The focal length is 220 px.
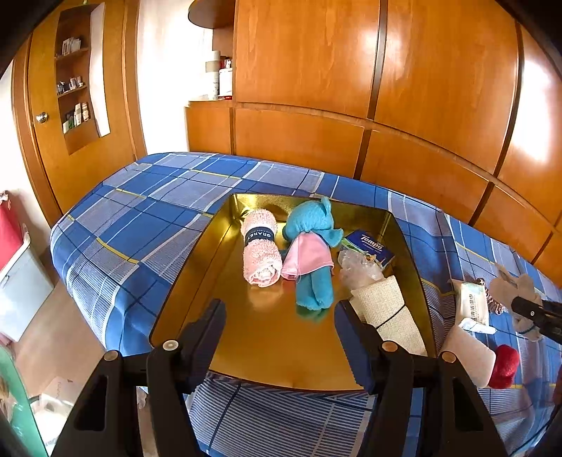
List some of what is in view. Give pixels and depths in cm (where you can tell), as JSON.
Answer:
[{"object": "clear bag", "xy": [357, 269]}, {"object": "gold tray", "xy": [267, 338], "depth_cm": 22.0}, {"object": "pink rolled towel", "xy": [261, 254], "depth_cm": 25.1}, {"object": "teal plush toy", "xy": [313, 253], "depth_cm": 25.3}, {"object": "beige cloth", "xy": [388, 313], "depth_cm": 18.1}, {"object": "tissue pack", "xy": [367, 243], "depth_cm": 29.1}]

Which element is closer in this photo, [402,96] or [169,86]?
[402,96]

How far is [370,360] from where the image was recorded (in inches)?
2.58

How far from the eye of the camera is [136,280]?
24.8cm

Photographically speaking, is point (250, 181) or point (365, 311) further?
point (250, 181)

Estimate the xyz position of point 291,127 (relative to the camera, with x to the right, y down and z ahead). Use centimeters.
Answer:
(3.2, -31.2, 51.1)

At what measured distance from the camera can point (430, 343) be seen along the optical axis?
0.523 ft

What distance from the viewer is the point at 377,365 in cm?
6.4

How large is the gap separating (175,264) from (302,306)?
18.6 cm

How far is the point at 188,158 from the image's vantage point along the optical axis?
1.953 feet

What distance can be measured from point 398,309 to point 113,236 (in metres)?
0.46

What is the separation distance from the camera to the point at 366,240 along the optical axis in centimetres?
29.6

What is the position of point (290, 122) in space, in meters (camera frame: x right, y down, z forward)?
(0.028, -0.323, 0.504)

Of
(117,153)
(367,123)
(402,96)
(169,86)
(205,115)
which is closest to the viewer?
(402,96)

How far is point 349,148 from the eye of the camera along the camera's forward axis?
19.29 inches

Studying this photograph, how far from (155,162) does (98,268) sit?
0.46 m

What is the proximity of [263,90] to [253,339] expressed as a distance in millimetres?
569

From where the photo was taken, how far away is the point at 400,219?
397 millimetres
